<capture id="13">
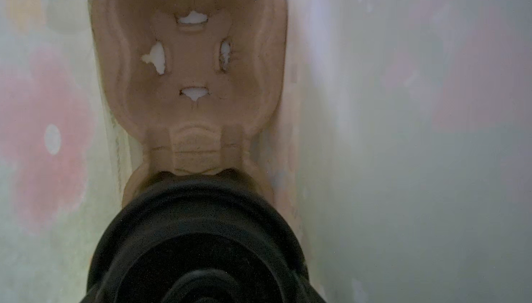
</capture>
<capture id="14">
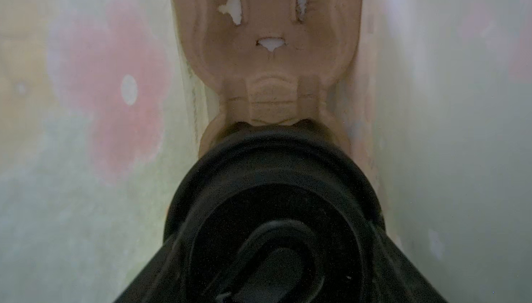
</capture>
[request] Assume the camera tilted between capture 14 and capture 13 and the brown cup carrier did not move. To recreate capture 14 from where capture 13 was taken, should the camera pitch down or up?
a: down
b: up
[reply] a
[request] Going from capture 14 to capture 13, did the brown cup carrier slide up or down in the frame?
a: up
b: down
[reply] b
